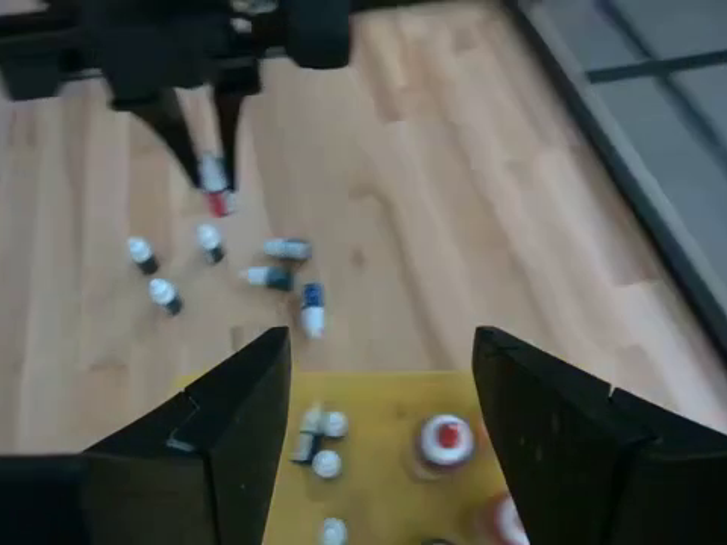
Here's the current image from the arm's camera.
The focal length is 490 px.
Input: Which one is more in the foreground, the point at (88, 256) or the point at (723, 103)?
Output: The point at (88, 256).
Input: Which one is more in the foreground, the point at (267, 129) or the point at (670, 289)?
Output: The point at (670, 289).
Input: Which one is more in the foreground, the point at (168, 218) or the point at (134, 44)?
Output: The point at (134, 44).
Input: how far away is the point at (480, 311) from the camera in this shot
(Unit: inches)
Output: 17.6 inches.
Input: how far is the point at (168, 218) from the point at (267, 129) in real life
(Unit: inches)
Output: 5.9 inches.
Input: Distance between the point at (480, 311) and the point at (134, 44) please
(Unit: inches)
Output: 13.5 inches.
